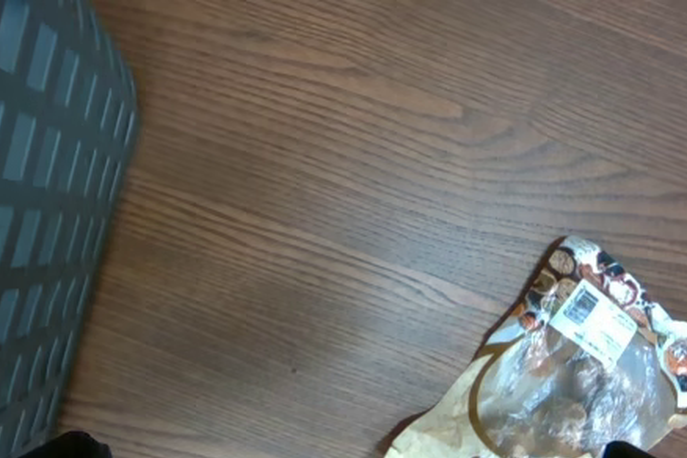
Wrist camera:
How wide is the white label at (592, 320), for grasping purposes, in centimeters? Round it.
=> 5 cm.
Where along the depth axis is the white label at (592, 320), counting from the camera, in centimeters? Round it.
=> 35 cm.
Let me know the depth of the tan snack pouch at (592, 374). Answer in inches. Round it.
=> 14 in.
